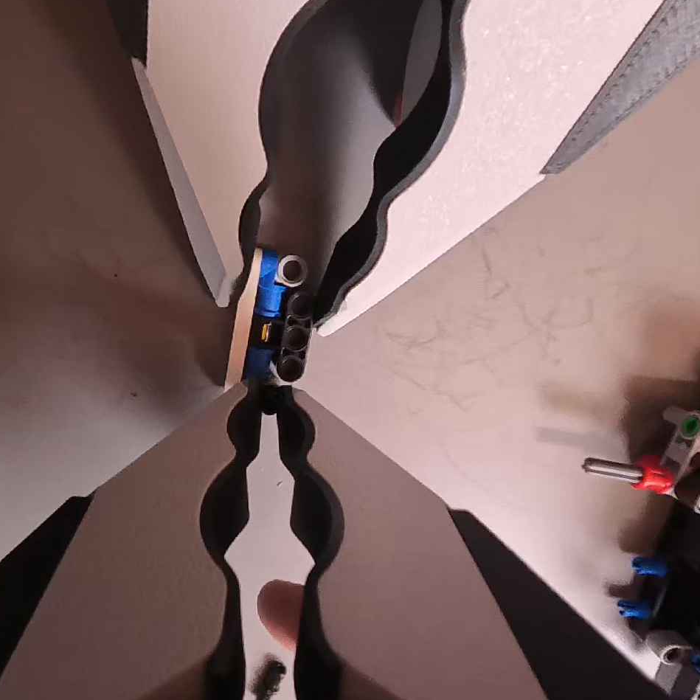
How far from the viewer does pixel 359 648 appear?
67 millimetres

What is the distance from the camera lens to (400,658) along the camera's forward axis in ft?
0.22

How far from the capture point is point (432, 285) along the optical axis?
6.48 inches

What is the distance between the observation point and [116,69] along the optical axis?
0.464 ft

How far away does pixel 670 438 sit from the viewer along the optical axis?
0.611 feet

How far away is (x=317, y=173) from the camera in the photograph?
0.15 m

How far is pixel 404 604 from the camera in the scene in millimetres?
75

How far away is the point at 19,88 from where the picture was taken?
13.8cm
